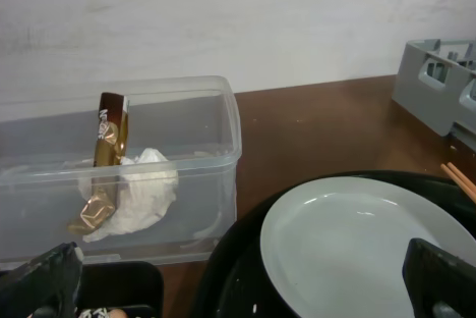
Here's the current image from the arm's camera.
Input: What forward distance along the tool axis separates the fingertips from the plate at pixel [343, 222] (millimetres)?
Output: about 191 millimetres
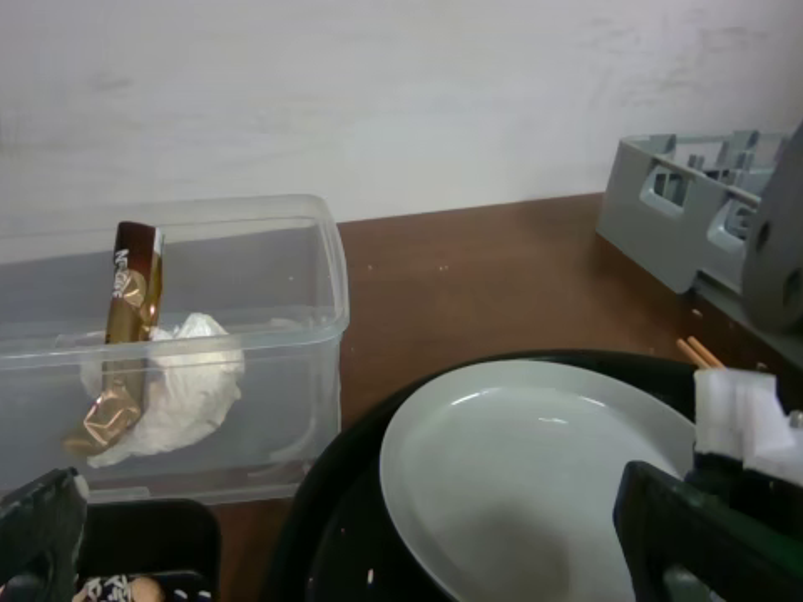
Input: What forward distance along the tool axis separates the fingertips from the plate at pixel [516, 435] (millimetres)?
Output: about 190 millimetres
